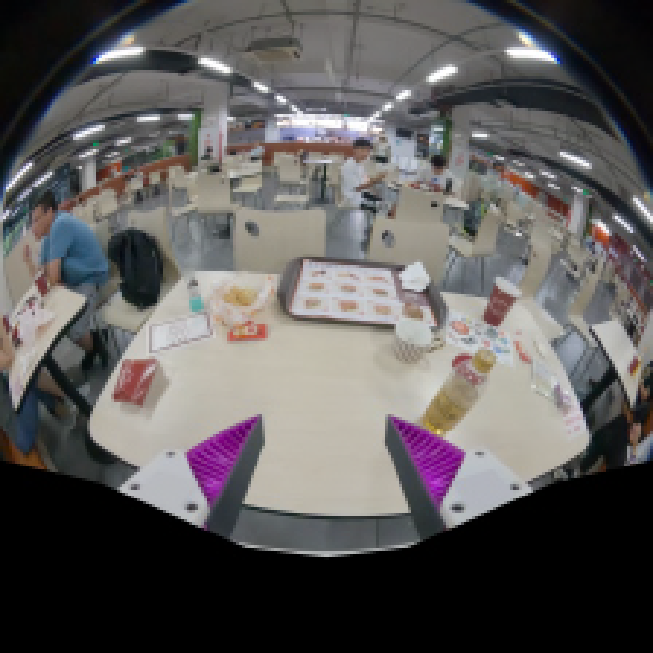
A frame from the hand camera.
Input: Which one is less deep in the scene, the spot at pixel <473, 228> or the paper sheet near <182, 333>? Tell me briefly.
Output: The paper sheet near <182, 333> is nearer the lens.
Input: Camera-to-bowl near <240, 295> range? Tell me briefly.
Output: Maybe 23.0 inches.
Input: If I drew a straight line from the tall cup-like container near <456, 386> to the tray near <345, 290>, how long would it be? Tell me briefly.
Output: Close to 17.0 inches.
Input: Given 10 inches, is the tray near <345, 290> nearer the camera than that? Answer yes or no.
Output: no
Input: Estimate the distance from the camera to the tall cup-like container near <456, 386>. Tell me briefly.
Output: Looks like 12.3 inches.
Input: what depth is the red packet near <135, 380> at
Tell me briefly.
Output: It's about 14.7 inches away.
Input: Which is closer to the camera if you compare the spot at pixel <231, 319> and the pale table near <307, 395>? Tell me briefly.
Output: The pale table near <307, 395> is closer.
